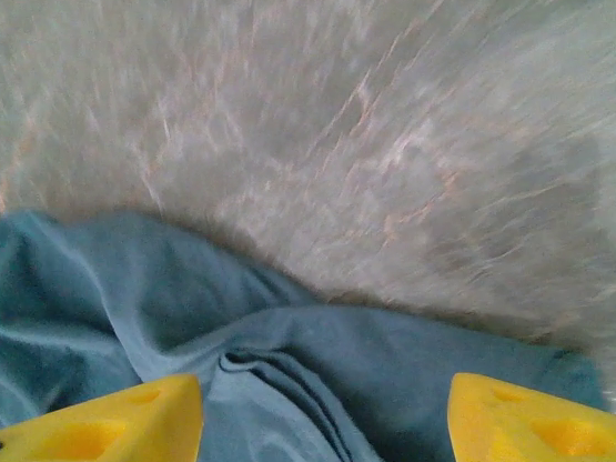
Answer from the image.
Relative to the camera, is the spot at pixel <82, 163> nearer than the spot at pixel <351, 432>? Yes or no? No
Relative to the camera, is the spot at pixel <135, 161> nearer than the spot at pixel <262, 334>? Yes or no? No
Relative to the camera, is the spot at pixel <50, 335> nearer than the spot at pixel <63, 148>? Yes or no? Yes
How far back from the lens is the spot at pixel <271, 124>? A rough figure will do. 8 inches
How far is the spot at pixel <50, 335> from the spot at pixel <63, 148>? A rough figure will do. 5 inches
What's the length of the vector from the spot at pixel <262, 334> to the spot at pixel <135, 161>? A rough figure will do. 5 inches
